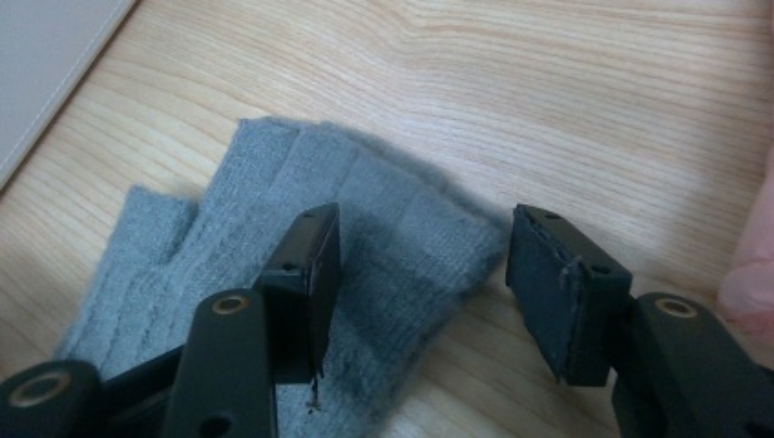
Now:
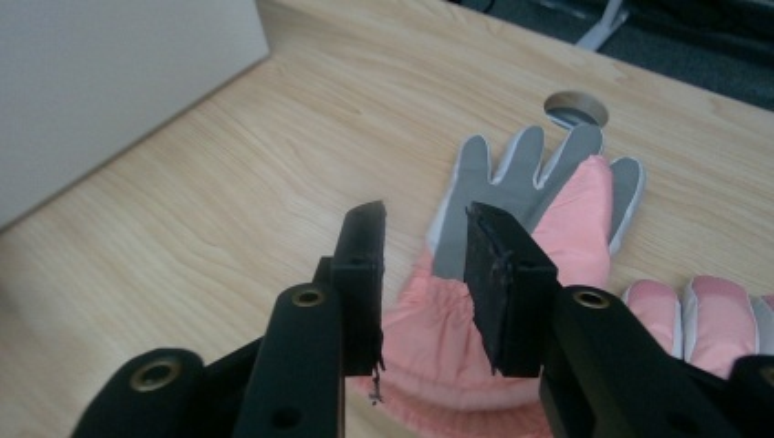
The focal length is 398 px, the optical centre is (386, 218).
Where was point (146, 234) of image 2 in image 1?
[196, 135]
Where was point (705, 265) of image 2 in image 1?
out of view
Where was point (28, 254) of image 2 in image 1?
[49, 209]
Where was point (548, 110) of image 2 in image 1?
out of view
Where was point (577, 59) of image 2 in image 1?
out of view
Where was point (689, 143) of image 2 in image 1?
out of view
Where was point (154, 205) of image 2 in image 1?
[191, 87]
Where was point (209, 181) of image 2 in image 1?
[261, 24]
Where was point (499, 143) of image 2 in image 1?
out of view
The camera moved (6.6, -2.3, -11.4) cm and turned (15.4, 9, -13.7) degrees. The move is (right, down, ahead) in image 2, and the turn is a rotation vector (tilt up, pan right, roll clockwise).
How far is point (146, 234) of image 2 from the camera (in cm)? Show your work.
Match in image 1: (196, 135)
Lens distortion: small
With the camera's turn undone = (196, 135) rotated by (-15.4, -9, 13.7) degrees = (136, 187)
Parallax in y = 187 - 234 = -47 px
Pixels from centre = 187 - 218 = -31 px
Depth = (focal length * move down - pixels from centre * move ahead) / parallax = (398 * (-2.3) - (-31) * (-11.4)) / (-47) = (-915.4 - 353.4) / (-47) = -1268.8 / (-47) = 27.0 cm
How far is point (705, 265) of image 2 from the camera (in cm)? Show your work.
Match in image 1: out of view, so can't triangulate
Depth ~ 23.9 cm
